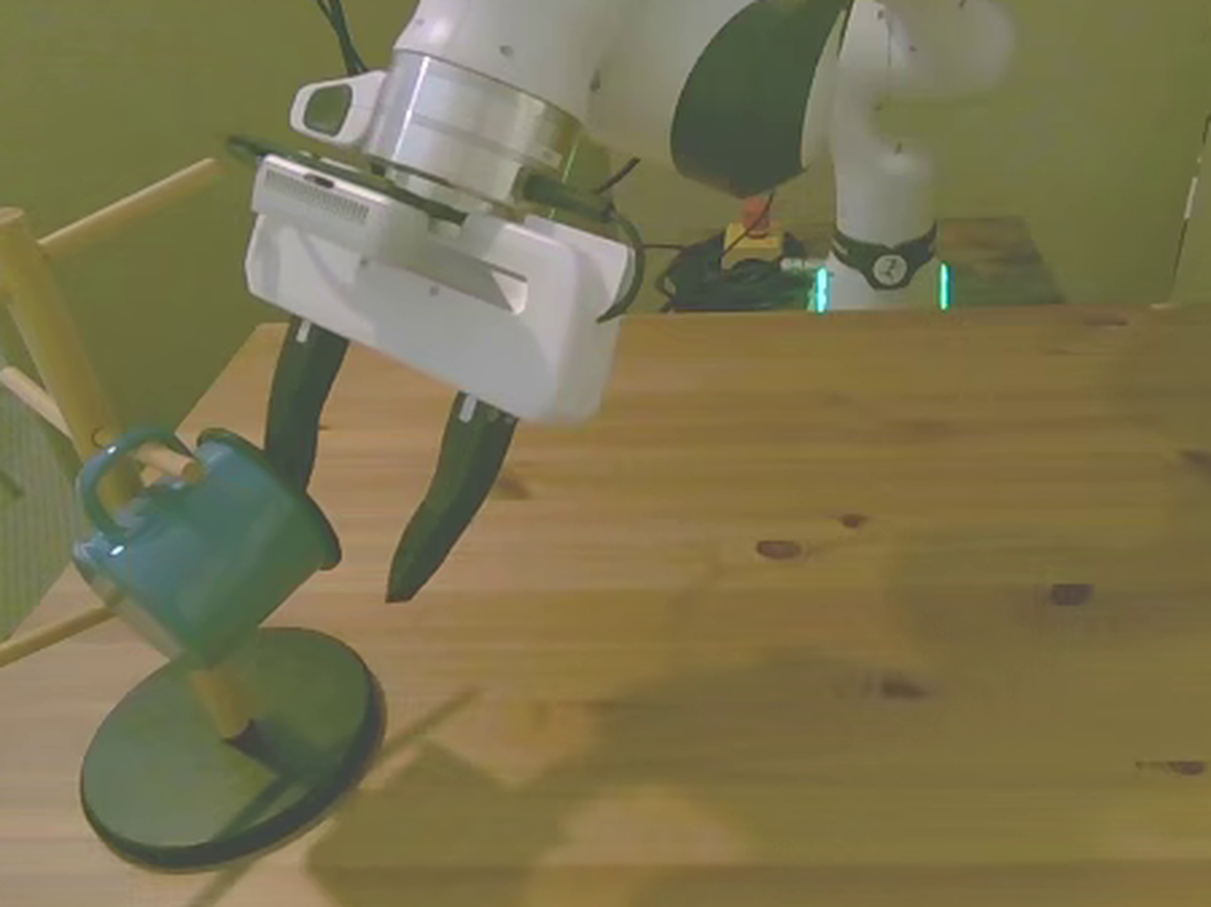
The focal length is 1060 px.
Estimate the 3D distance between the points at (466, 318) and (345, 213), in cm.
9.2
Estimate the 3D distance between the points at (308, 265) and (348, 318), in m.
0.038
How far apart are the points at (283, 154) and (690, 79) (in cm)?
19.0
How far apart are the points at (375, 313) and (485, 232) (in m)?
0.067
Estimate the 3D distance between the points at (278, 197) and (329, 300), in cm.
6.0
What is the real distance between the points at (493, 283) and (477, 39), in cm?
9.8
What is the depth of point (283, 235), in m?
0.491
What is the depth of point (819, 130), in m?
0.518
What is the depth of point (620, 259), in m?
0.423
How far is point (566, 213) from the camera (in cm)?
43.7
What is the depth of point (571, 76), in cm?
44.6
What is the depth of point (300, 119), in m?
0.473
